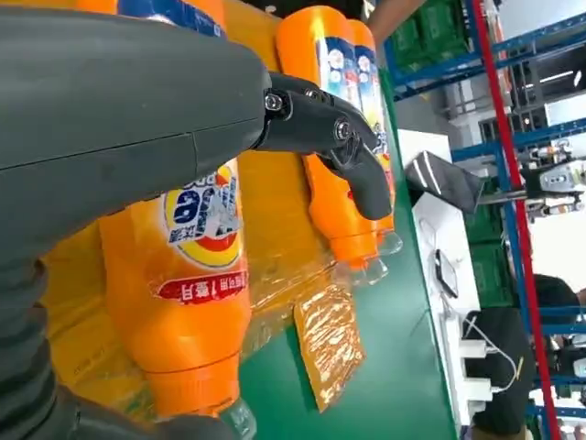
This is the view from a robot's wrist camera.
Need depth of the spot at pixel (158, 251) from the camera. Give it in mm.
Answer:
218
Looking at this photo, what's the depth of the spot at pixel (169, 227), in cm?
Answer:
21.8
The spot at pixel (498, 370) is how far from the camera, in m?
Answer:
0.812
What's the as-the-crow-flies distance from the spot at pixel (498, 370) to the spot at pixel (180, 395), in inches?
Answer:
31.7
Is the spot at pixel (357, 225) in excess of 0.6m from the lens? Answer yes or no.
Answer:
no
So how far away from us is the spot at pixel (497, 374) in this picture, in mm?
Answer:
811
